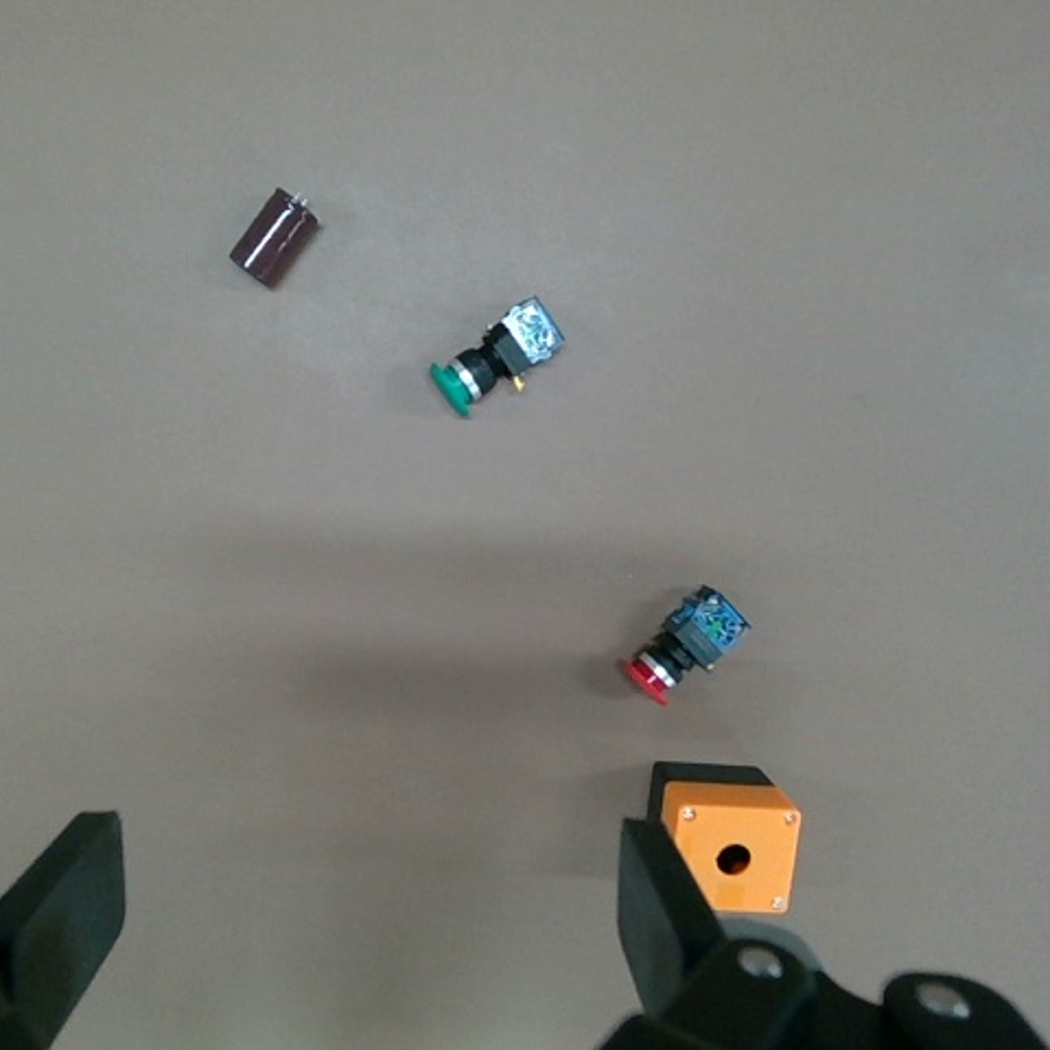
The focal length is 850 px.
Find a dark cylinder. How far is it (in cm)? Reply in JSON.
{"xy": [276, 237], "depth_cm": 49.9}
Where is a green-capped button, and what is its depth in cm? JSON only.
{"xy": [493, 362], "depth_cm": 51.1}
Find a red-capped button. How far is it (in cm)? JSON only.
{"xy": [683, 644], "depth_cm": 53.7}
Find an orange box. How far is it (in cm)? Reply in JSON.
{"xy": [733, 838], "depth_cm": 52.3}
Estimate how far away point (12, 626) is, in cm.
56.0
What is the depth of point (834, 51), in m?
0.503
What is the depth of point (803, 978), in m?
0.101
